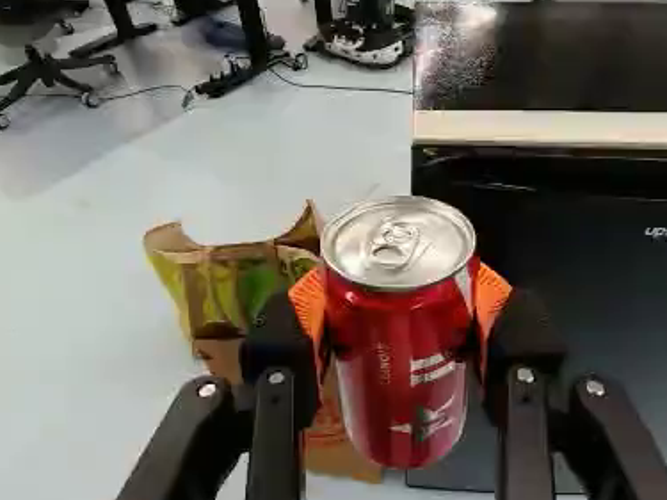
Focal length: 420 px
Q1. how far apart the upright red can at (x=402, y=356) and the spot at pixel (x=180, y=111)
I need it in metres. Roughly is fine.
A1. approximately 2.20 metres

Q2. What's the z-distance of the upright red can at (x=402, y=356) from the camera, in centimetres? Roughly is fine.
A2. approximately 15 centimetres

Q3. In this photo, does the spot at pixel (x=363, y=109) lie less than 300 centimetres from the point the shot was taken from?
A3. yes

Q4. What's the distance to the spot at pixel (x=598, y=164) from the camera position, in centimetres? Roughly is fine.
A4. approximately 31 centimetres

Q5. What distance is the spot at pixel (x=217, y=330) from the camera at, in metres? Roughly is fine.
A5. approximately 0.77 metres

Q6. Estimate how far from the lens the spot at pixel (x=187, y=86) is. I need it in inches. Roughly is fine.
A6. approximately 90 inches

